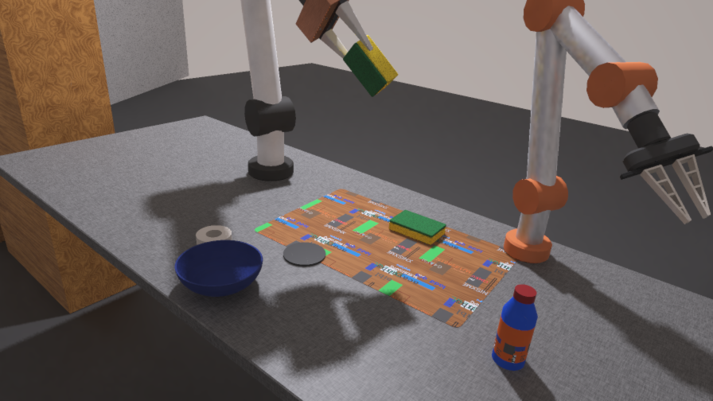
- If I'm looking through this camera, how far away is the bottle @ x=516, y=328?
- The bottle @ x=516, y=328 sits about 683 millimetres away.
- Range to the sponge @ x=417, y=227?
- 1053 millimetres, roughly.
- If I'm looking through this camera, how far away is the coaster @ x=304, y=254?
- Depth: 963 millimetres.
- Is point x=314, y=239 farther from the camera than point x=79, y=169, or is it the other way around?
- Point x=79, y=169 sits farther back.
